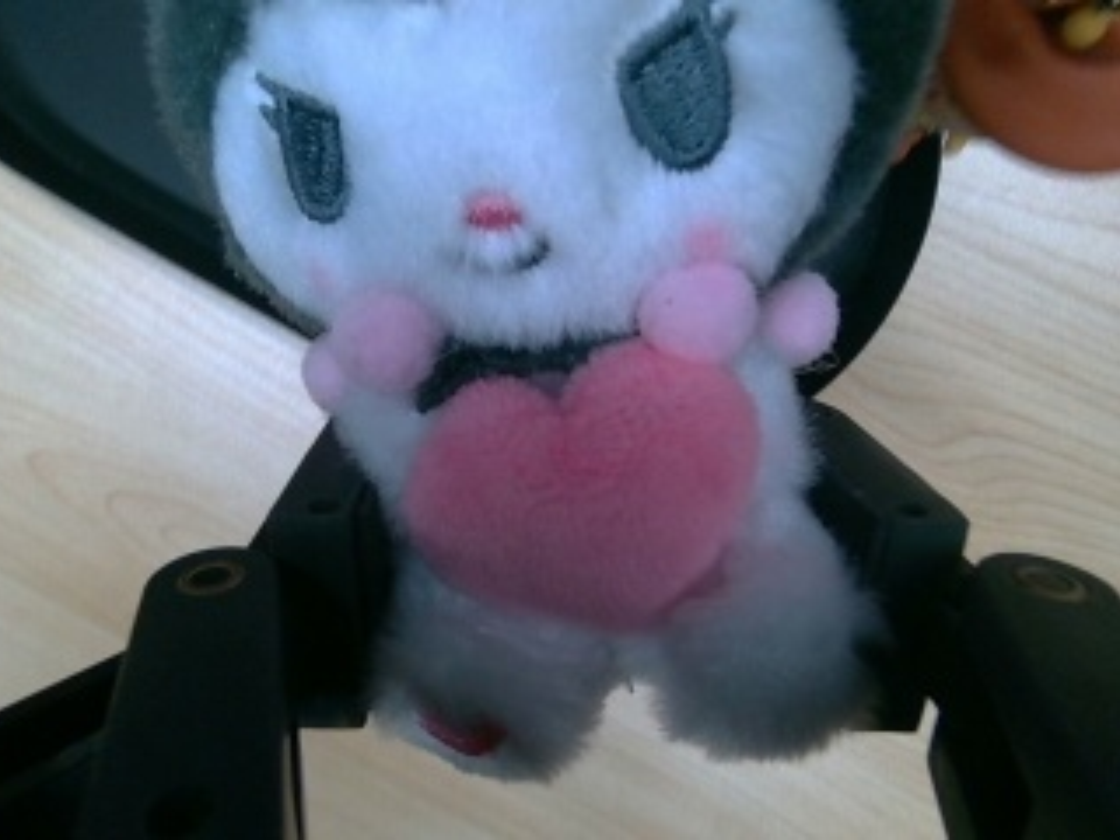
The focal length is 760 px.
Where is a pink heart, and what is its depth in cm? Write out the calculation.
Position in the image: (575, 495)
Edges: (432, 430), (732, 525)
Apparent size = √((732 − 432)² + (525 − 430)²) = 315 px
Physical size ≈ 2.7 cm
Distance = focal length × physical size / apparent size = 760 × 2.7 / 315 = 6.5 cm
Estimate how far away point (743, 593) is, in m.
0.07
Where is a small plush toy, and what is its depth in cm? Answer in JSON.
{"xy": [533, 183], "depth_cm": 5.7}
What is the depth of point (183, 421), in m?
0.24
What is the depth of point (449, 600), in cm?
7.4
